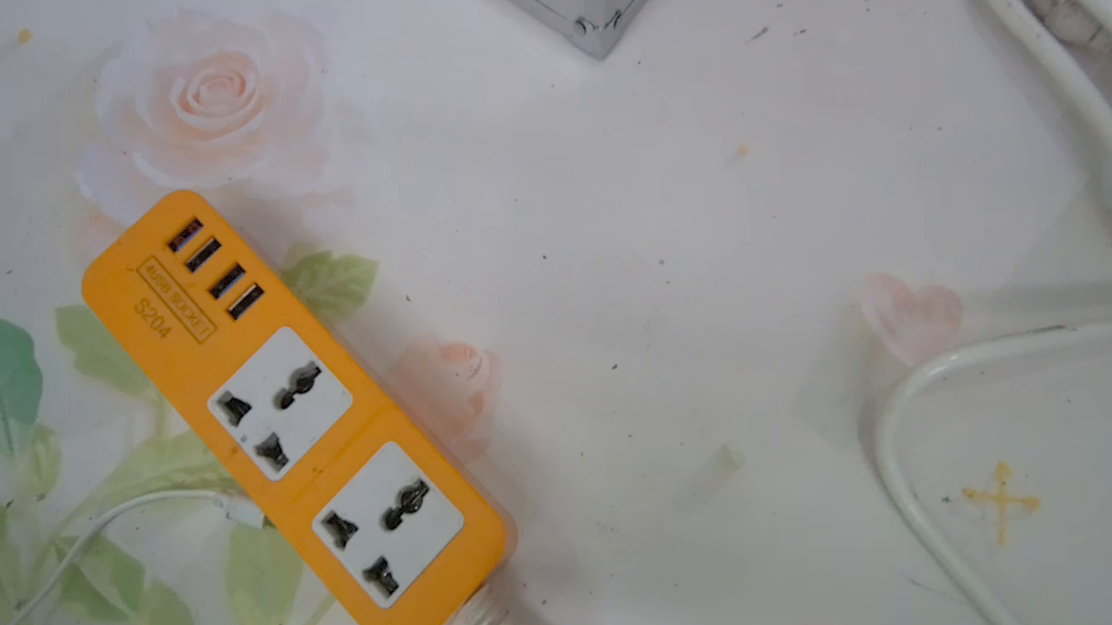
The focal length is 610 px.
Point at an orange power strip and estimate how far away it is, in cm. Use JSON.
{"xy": [387, 521], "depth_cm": 18.7}
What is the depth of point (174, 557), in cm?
21.0
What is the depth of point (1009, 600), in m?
0.206
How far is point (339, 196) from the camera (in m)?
0.238
